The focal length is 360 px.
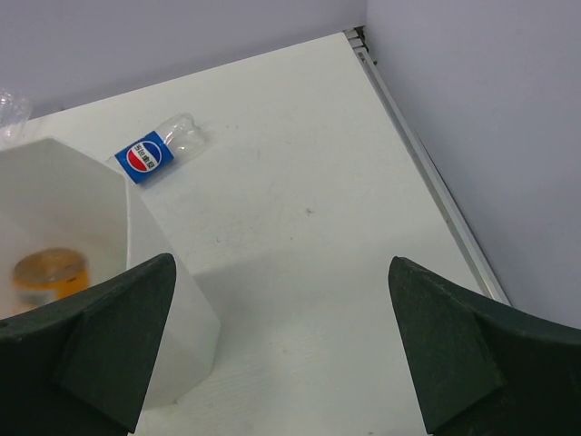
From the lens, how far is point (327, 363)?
17.49 inches

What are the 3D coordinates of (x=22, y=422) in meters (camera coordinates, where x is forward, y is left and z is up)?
(0.067, 0.050, -0.039)

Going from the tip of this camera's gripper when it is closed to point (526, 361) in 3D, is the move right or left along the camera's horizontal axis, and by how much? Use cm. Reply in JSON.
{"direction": "right", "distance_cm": 4.6}

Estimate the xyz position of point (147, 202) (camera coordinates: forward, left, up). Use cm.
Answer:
(58.8, 23.3, 2.4)

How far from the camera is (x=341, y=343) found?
1.486 feet

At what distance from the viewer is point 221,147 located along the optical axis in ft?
2.04

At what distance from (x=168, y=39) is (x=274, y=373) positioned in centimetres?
60.8

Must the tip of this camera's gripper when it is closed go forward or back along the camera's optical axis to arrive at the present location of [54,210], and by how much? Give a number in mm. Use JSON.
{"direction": "forward", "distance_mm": 182}

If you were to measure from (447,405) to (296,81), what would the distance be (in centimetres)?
65.7

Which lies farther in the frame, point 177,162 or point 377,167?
point 177,162

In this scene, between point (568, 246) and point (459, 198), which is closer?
point (568, 246)

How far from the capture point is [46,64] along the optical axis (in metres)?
0.65

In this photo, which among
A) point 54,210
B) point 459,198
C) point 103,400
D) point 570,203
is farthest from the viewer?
point 459,198

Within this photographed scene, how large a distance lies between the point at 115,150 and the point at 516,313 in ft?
2.27

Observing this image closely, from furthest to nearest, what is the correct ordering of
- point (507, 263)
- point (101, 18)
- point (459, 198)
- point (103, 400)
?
point (101, 18) → point (459, 198) → point (507, 263) → point (103, 400)

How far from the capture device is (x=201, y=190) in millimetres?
588

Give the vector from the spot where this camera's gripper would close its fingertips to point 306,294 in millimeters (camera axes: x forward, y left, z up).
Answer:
(338, -27, -87)

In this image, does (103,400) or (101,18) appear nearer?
(103,400)

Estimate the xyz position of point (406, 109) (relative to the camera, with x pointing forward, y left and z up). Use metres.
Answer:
(0.653, -0.216, 0.197)

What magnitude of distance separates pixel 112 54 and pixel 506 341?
2.536 feet

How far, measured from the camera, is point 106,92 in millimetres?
724

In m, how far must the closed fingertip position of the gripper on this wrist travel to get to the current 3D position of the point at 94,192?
0.24

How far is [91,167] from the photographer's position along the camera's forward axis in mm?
282

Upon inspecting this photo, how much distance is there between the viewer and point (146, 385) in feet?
0.39

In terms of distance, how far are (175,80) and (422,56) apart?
46.6 centimetres

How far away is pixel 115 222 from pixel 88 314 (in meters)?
0.30

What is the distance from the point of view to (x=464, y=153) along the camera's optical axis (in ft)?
1.68
